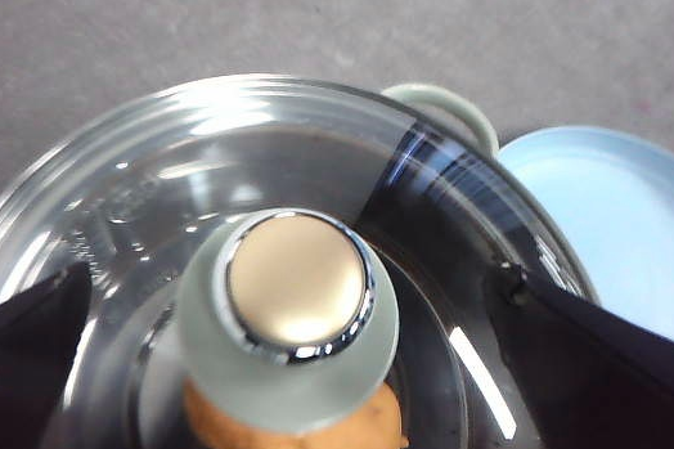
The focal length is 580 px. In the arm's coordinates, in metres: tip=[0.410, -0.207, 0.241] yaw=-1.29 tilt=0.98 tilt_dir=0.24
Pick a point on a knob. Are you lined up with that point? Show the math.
Knob: at (292, 315)
Where the gripper would land, going straight down: (284, 329)
Error right in the image ≈ 0.002 m
Error up in the image ≈ 0.004 m
Image right, in the arm's axes = (cos(yaw), sin(yaw)) = (cos(-1.29), sin(-1.29)) = (0.277, -0.961)
Image up, in the arm's axes = (-sin(yaw), cos(yaw)) = (0.961, 0.277)
Move = error right * image right + error up * image up = 0.002 * (0.277, -0.961) + 0.004 * (0.961, 0.277) = (0.004, -0.001) m
Target = tip + move = (0.410, -0.207) + (0.004, -0.001) = (0.414, -0.208) m
Distance to move = sqrt(0.004^2 + (-0.001)^2) = 0.004 m
Lined up (within 0.02 m)? 0.004 < 0.02, so yes
